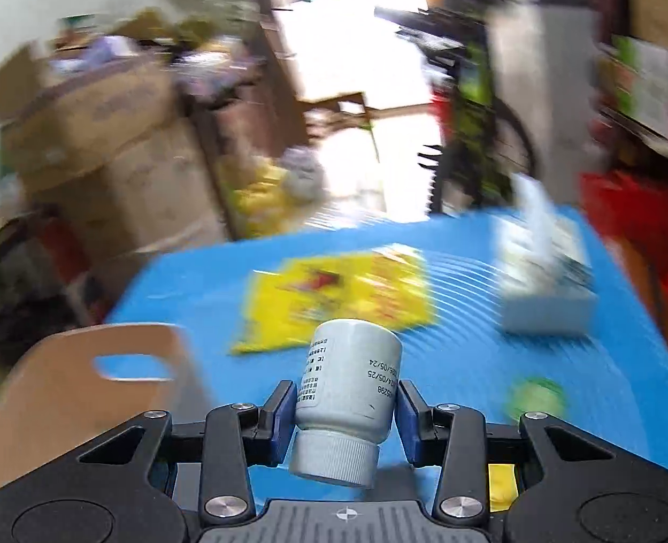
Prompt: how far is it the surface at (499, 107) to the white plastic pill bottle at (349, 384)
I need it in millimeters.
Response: roughly 1345 millimetres

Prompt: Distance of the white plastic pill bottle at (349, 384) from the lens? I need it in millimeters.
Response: roughly 120 millimetres

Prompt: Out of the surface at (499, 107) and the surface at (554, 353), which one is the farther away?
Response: the surface at (499, 107)

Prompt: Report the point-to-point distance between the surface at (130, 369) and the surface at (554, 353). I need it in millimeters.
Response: roughly 465 millimetres

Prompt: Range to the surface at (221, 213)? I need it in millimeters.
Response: roughly 1383 millimetres

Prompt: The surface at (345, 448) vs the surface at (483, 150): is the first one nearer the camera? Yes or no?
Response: yes

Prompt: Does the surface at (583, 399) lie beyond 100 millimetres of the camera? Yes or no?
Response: yes

